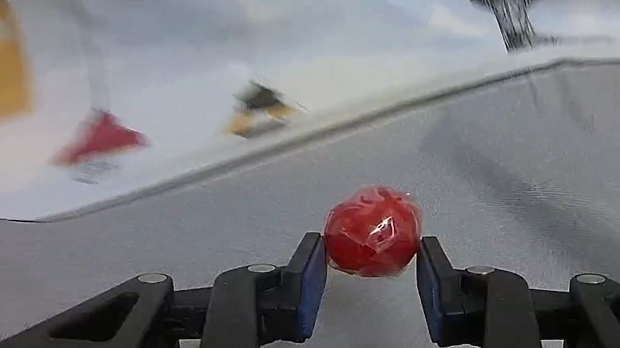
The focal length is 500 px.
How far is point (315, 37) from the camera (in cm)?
39.9
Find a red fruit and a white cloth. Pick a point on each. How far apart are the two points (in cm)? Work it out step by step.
Red fruit: pixel (372, 241), depth ~ 12.8 cm
White cloth: pixel (311, 17), depth ~ 39.7 cm
Offset across the image ~ 13.0 cm
Depth offset = 39.7 - 12.8 = 26.9 cm
Straight-line distance = sqrt(offset across the image**2 + depth offset**2) = sqrt(13.0**2 + 26.9**2) = 29.9 cm
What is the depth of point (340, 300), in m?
0.23
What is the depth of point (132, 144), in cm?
35.2
